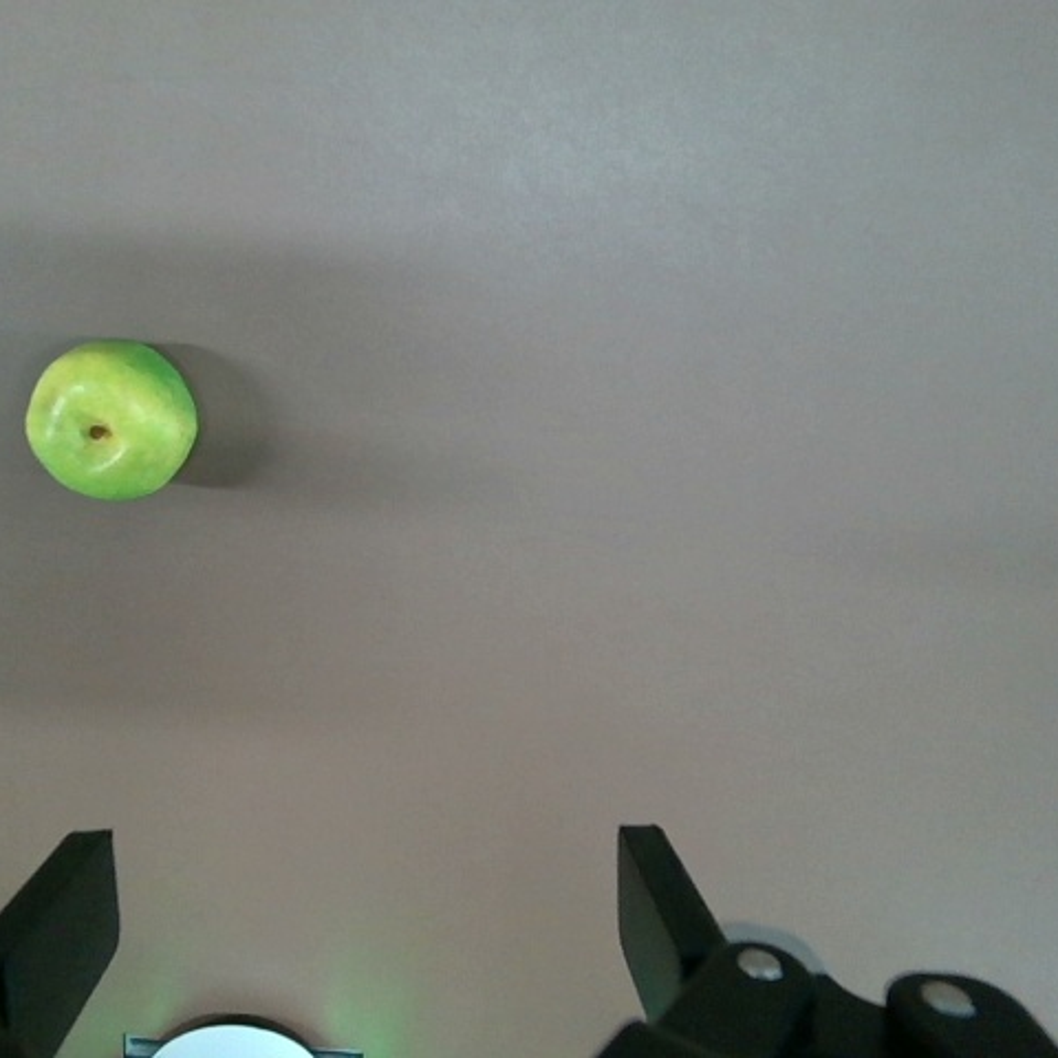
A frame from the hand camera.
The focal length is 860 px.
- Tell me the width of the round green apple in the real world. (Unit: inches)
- 3.1 inches.
